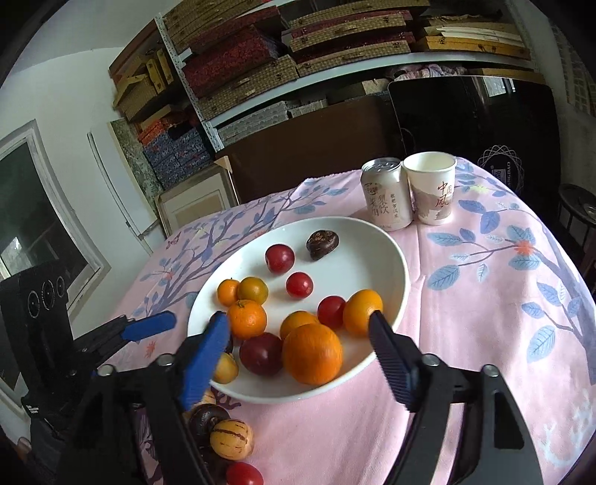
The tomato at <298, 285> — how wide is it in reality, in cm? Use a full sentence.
The tomato at <298, 285> has a width of 3.0 centimetres.

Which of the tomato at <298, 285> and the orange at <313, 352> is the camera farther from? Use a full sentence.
Looking at the tomato at <298, 285> and the orange at <313, 352>, the one further back is the tomato.

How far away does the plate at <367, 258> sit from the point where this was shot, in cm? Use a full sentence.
The z-distance from the camera to the plate at <367, 258> is 26.0 centimetres.

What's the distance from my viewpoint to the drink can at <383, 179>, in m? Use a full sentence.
The drink can at <383, 179> has a depth from the camera of 0.256 metres.

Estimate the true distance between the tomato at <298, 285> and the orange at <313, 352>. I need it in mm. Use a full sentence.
The straight-line distance between the tomato at <298, 285> and the orange at <313, 352> is 105 millimetres.

